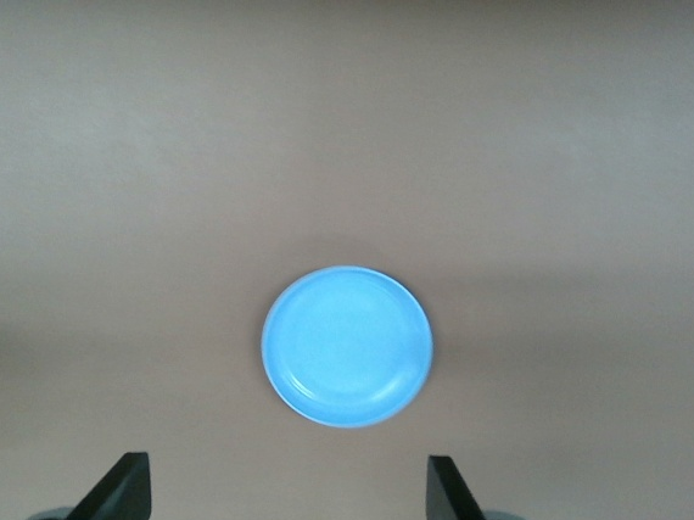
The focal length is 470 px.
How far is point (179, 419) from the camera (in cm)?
60.0
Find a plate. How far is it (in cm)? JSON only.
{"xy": [347, 335], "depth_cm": 56.2}
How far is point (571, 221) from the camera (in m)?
0.532
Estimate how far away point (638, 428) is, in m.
0.567
